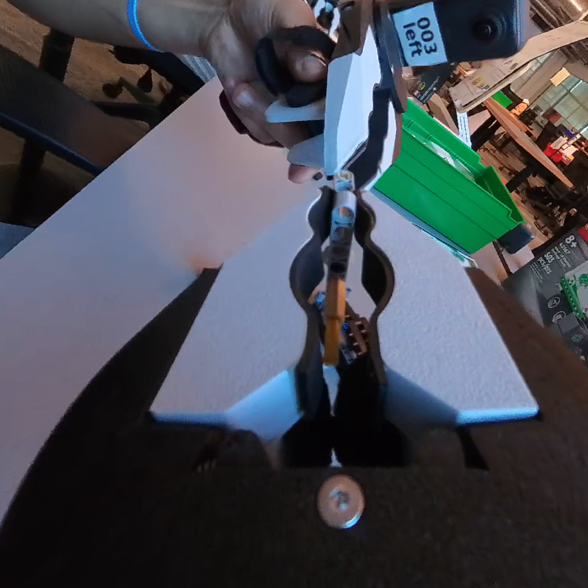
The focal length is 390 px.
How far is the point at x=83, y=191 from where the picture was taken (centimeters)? Depth: 28.4 cm.
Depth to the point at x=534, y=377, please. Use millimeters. Close to 67 mm.
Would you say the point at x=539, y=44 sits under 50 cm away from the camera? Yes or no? no
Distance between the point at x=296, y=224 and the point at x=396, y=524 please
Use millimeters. Around 78 mm, point to point.
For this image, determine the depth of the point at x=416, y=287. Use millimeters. 87 mm.
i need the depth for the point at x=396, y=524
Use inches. Estimated at 2.0 in.
